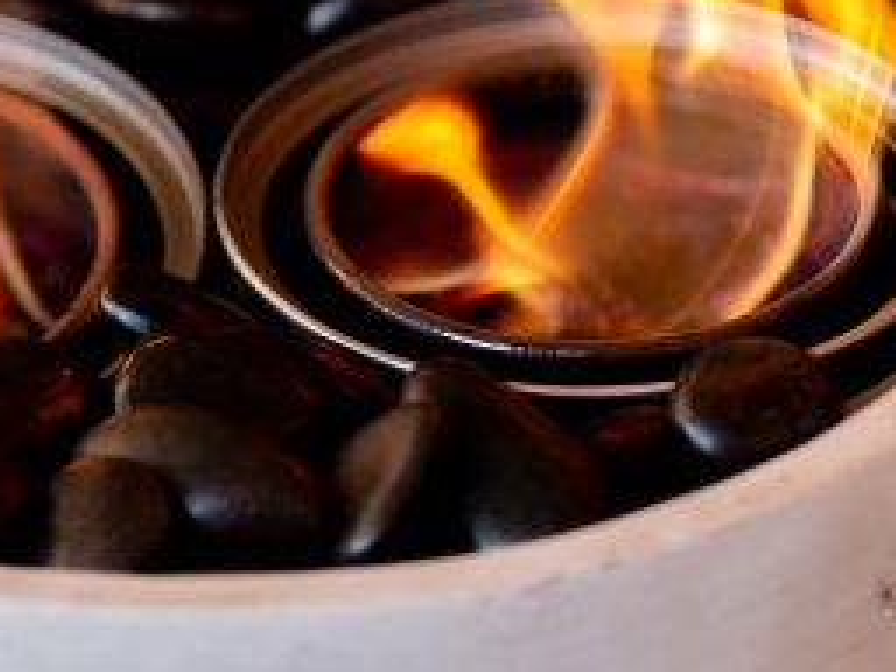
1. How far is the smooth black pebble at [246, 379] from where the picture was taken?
~68.5 centimetres
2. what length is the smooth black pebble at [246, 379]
~3.0 centimetres
